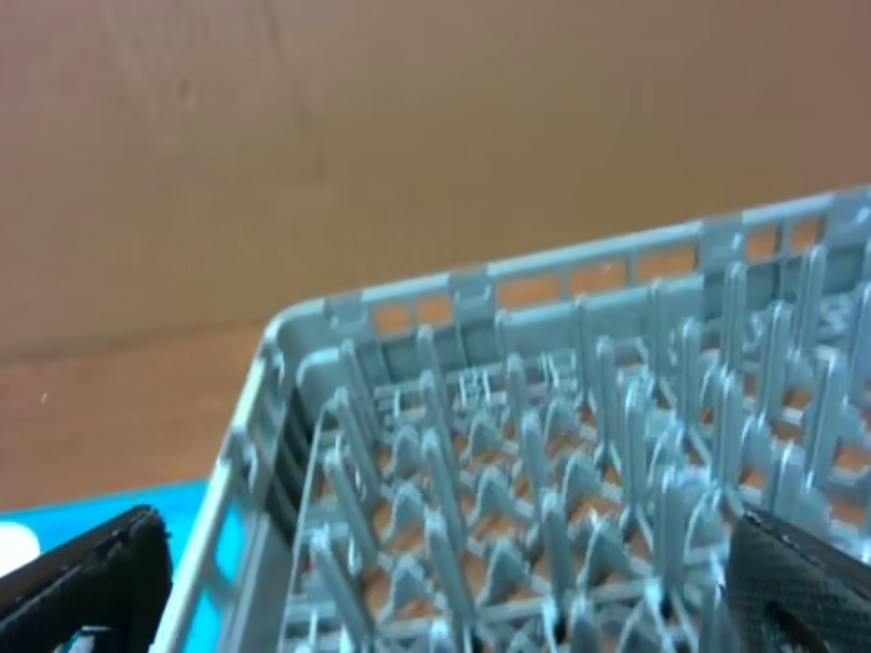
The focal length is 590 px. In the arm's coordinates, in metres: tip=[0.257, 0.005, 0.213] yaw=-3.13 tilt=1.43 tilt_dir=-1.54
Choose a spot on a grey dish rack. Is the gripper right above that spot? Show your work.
Grey dish rack: pixel (452, 583)
Going straight down, the gripper lands: below the picture
Offset right in the picture ≈ -0.030 m
Offset up in the picture ≈ 0.107 m
Picture right, in the arm's axes = (cos(yaw), sin(yaw)) = (cos(-3.13), sin(-3.13)) = (-1.000, -0.012)
Picture up, in the arm's axes = (-sin(yaw), cos(yaw)) = (0.012, -1.000)
Move = offset right × picture right + offset up × picture up = -0.030 × (-1.000, -0.012) + 0.107 × (0.012, -1.000) = (0.031, -0.107) m
Target = tip + move = (0.257, 0.005) + (0.031, -0.107) = (0.288, -0.102) m
Distance to move = √(0.031² + (-0.107)²) = 0.111 m
Lined up (within 0.02 m)? 0.111 ≥ 0.02, so no
